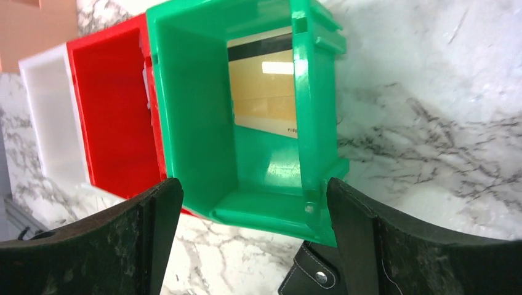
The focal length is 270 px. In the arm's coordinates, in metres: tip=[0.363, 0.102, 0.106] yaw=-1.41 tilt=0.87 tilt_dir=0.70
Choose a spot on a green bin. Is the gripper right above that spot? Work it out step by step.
Green bin: pixel (254, 173)
Going straight down, the gripper lands at: (312, 156)
Gap right in the picture ≈ -0.055 m
Gap up in the picture ≈ -0.019 m
Picture right, in the arm's axes = (cos(yaw), sin(yaw)) = (cos(-1.41), sin(-1.41)) = (0.160, -0.987)
Picture up, in the arm's axes = (-sin(yaw), cos(yaw)) = (0.987, 0.160)
Move = gap right · picture right + gap up · picture up = -0.055 · (0.160, -0.987) + (-0.019) · (0.987, 0.160) = (-0.028, 0.051) m
Target = tip + move = (0.363, 0.102) + (-0.028, 0.051) = (0.335, 0.153) m
Distance to move = √((-0.028)² + 0.051²) = 0.058 m
Lined up (within 0.02 m)? 0.058 ≥ 0.02, so no
